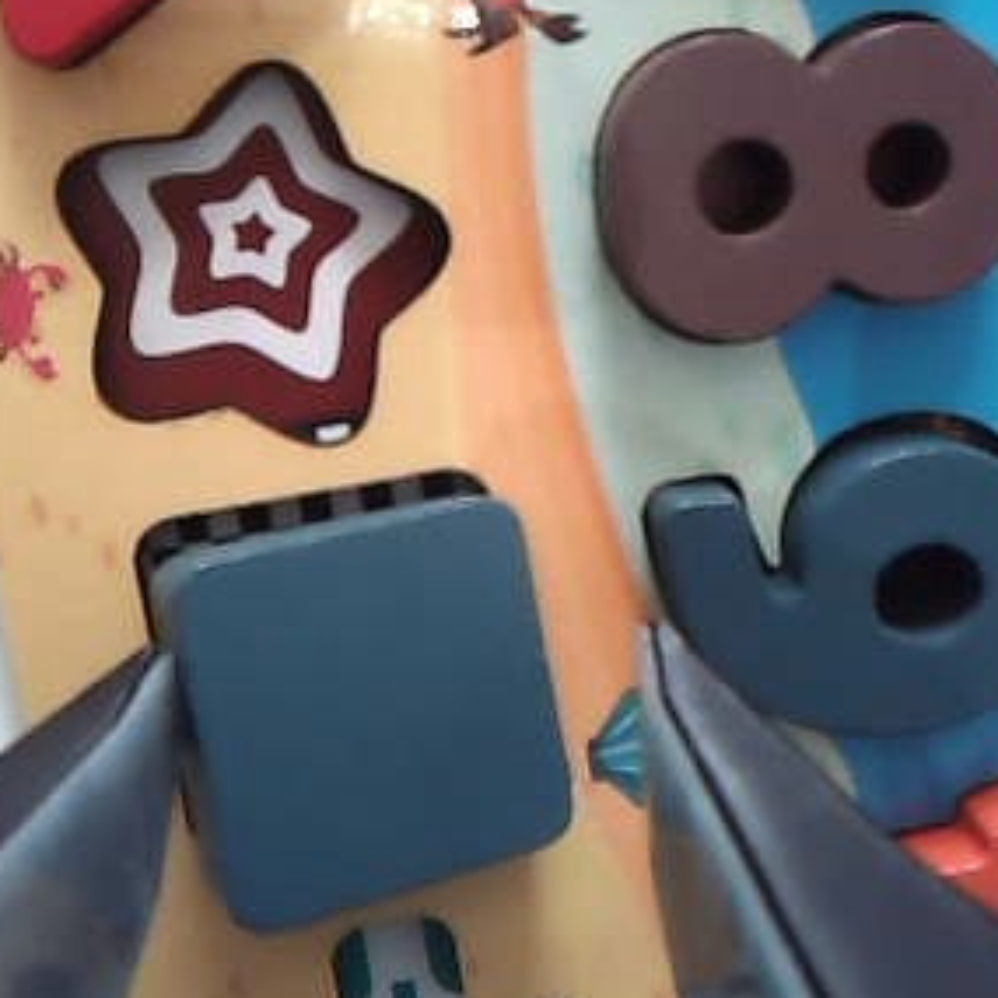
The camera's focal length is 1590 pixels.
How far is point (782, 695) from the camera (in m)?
0.147
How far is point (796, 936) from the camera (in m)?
0.072
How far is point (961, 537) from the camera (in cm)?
14.6
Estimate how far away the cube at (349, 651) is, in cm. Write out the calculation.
Actual size ≈ 3.6 cm
Edge pixels: (318, 493), (398, 894)
Size in pixels = sqrt((398 - 318)^2 + (894 - 493)^2) = 409 px
Depth = focal length * actual size / size in pixels = 1590 * 3.6 / 409 = 14.0 cm
